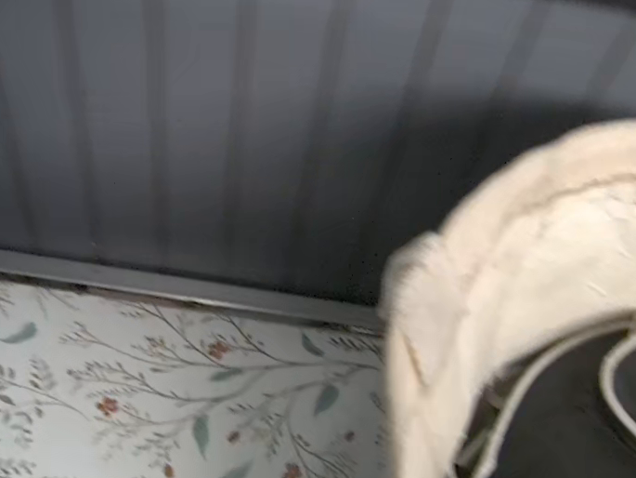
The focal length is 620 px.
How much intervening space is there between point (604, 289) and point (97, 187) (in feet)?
1.208

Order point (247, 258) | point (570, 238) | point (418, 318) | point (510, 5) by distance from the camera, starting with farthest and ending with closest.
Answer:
point (247, 258), point (510, 5), point (570, 238), point (418, 318)

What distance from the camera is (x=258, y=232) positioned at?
1.685 ft

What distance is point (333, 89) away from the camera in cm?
41.6

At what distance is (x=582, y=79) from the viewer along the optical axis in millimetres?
399

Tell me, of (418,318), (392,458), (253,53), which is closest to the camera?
(392,458)

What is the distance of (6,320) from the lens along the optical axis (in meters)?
0.480

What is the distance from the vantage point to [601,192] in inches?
10.85

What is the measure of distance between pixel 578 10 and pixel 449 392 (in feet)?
0.832

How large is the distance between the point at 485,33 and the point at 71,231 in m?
0.359

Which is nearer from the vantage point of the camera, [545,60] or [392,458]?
[392,458]

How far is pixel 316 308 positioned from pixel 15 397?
244 mm

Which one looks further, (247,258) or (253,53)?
(247,258)

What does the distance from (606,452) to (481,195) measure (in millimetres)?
129

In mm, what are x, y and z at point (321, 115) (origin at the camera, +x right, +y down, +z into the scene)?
(2, -78, 430)

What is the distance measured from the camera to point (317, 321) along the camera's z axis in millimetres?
531

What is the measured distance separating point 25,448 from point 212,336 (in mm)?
156

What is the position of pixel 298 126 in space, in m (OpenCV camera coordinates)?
(-0.015, -0.072, 0.438)

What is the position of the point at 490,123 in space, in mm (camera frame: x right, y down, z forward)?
(114, -71, 426)

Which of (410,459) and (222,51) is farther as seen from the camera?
(222,51)

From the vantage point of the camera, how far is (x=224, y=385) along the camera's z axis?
0.478m

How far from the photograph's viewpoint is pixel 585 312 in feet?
1.064

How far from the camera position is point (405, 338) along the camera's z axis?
185 mm
